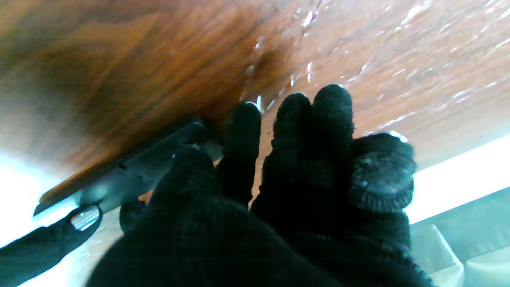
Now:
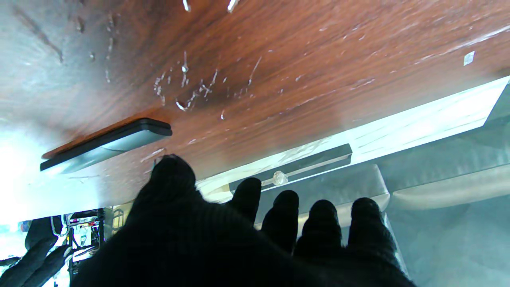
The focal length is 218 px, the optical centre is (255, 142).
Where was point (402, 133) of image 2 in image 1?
[456, 186]
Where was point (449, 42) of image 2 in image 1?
out of view
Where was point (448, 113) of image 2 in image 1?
[503, 160]
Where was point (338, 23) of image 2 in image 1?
out of view
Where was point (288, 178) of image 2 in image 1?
hidden
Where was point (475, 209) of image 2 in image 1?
out of view
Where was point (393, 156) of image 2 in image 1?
[452, 214]
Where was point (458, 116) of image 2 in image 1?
out of view
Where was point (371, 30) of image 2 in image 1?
out of view
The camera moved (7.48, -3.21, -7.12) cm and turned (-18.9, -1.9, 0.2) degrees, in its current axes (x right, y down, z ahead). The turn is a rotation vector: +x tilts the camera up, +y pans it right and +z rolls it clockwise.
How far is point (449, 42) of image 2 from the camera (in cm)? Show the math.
Match in image 1: out of view, so can't triangulate
Depth ≈ 19.1 cm
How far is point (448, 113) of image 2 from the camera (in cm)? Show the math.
Match in image 1: (503, 160)
Lens distortion: too large to triangulate
Depth ≈ 42.8 cm
